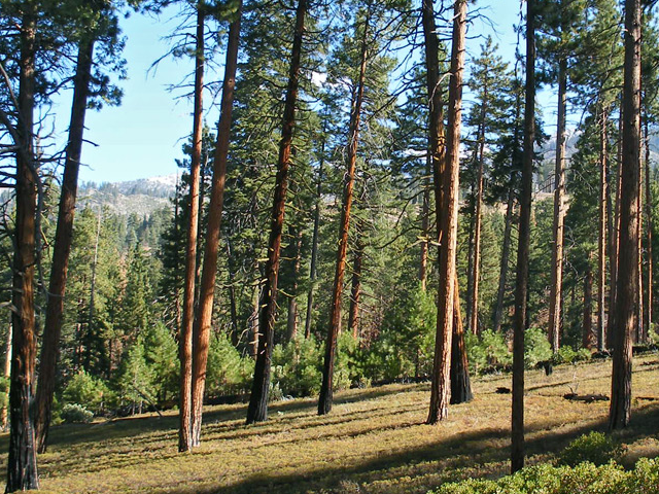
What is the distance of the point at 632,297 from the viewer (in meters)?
13.0

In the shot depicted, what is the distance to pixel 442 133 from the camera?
1766 cm

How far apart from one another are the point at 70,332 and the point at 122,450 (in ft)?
161

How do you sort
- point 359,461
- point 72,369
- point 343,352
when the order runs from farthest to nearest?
point 72,369
point 343,352
point 359,461

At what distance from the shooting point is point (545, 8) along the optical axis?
11.6m

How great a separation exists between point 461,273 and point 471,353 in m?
23.6

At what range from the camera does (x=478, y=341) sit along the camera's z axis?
1054 inches

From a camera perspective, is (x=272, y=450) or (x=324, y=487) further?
(x=272, y=450)

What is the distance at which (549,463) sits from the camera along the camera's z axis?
1116 cm

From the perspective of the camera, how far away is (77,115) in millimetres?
20039

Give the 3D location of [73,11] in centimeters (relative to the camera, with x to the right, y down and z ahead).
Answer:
(-501, -465, 1414)

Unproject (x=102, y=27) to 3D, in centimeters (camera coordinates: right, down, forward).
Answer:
(-537, -526, 1700)

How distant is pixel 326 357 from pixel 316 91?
323 inches

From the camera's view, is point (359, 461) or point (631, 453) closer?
point (631, 453)

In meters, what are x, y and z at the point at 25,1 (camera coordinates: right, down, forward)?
(-5.88, -4.79, 14.08)

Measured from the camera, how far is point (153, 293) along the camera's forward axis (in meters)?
64.1

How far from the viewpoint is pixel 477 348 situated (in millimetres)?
25212

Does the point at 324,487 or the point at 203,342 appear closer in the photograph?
the point at 324,487

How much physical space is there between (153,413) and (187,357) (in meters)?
19.1

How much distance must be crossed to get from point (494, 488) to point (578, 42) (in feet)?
44.8

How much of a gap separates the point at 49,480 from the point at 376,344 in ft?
52.6

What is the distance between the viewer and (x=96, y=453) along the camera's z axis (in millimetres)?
20246

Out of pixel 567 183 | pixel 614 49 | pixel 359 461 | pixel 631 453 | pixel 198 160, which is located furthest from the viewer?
pixel 567 183
